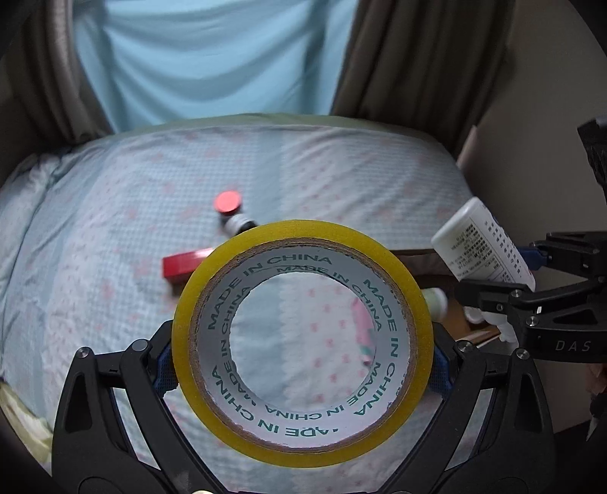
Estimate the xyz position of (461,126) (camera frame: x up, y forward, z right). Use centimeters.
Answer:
(41.6, 70.1, 61.9)

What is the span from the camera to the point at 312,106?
3.018ft

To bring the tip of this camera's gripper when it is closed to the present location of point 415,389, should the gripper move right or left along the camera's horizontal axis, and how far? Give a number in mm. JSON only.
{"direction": "right", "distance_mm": 41}

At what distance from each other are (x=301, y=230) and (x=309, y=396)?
33.1cm

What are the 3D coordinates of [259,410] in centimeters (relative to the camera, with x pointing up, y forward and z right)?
(-7.8, 7.9, -2.0)

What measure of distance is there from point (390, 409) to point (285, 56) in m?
0.999

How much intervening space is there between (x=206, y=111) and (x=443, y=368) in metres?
1.109

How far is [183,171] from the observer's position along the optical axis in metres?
0.535

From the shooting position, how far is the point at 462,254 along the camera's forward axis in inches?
4.72

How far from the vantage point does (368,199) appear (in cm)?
52.3

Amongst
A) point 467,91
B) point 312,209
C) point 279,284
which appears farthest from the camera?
point 467,91

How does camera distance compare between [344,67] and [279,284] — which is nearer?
[279,284]

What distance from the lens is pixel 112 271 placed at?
0.367 m

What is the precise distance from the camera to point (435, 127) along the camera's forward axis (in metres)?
0.786

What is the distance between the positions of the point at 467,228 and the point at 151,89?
1.165 metres

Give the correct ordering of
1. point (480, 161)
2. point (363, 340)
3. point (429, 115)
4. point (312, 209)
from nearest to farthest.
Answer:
point (363, 340)
point (312, 209)
point (480, 161)
point (429, 115)

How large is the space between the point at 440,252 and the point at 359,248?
3.31 inches

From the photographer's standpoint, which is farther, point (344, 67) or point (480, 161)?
point (480, 161)

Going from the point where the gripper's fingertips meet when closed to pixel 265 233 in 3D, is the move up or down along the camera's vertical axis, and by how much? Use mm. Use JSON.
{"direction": "up", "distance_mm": 34}

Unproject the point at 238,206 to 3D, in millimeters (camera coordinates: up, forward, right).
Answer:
(50, 452, -130)

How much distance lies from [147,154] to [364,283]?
29.05 inches

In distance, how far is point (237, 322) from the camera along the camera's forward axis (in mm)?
357

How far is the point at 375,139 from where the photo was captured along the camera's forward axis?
2.156 ft

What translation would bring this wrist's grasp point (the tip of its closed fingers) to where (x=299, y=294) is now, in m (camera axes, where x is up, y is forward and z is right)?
(-0.072, 0.265, -0.007)

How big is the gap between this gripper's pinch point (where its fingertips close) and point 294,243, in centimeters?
5.6

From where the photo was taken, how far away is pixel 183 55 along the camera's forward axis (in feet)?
2.096

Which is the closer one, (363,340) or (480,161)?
(363,340)
